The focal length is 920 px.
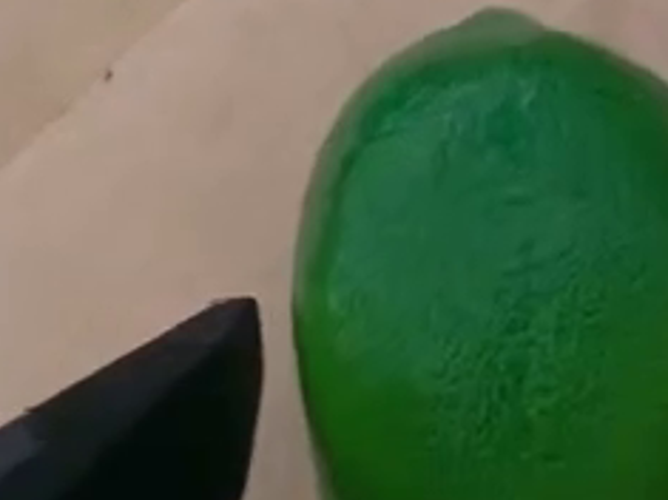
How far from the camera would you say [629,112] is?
0.286 ft

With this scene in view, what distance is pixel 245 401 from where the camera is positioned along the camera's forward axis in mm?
105

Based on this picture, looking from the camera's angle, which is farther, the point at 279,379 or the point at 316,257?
the point at 279,379

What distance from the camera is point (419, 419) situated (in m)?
0.083

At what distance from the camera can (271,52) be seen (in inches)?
5.47

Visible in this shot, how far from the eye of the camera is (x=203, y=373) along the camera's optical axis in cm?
9.0

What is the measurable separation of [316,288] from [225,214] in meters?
0.049

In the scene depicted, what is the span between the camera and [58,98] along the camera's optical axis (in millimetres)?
145

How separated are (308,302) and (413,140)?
1.9 cm

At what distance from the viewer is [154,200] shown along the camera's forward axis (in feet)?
0.454

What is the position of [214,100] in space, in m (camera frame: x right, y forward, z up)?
(-0.017, 0.139, 0.023)

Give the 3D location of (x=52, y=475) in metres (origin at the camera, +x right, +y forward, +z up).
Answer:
(-0.020, 0.068, -0.016)

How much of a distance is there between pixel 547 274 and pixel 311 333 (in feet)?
0.077

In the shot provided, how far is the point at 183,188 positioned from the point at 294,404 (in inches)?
1.40

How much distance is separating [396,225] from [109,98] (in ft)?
0.240

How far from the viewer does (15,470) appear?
0.229 ft

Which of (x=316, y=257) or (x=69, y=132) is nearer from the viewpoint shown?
(x=316, y=257)

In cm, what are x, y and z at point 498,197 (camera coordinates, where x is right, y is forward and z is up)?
(1.5, 8.4, 0.5)

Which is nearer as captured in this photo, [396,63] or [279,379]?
[396,63]

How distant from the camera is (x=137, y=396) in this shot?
81 mm
